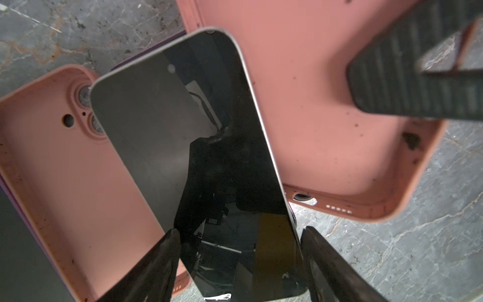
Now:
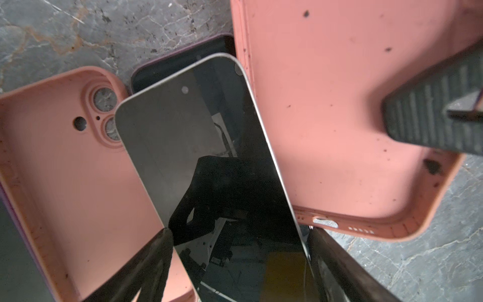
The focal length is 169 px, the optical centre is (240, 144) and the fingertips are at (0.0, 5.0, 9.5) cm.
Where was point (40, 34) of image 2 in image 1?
[23, 46]
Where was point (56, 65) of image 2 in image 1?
[40, 73]
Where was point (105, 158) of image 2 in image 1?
[94, 151]
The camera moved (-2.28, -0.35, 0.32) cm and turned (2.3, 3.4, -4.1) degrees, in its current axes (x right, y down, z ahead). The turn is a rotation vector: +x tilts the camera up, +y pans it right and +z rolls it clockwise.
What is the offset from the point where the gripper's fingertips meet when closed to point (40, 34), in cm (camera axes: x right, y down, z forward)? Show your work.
Match in image 1: (23, 46)
Lens distortion: small, but non-square pixels can throw off triangulation
Depth ≈ 9.9 cm
Right of the camera ≈ -11.8 cm
Down from the camera ≈ -6.1 cm
From the fingertips = (right, down, depth) − fingertips = (-11.8, -6.1, 9.9) − (0.0, 5.0, 9.5) = (-11.8, -11.1, 0.4) cm
Between the fingers? no
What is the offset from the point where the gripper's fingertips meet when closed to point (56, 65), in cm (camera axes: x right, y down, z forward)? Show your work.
Match in image 1: (40, 73)
Lens distortion: small
With the camera's turn undone = (40, 73) rotated by (-2.3, -3.4, 4.1) degrees = (24, 61)
Shift in x = 24 − 56 = -32 px
Pixels from centre = 24 − 240 = -216 px
Depth = (focal length × move right − pixels from centre × move ahead) ÷ shift = (169 × (-2.28) − (-216) × 0.32) ÷ (-32) = (-385.32 − (-69.12)) ÷ (-32) = -316.2 ÷ (-32) = 9.9 cm
Right of the camera ≈ -10.8 cm
Down from the camera ≈ -4.3 cm
From the fingertips = (right, down, depth) − fingertips = (-10.8, -4.3, 9.9) − (0.0, 5.0, 9.5) = (-10.8, -9.3, 0.4) cm
Between the fingers? no
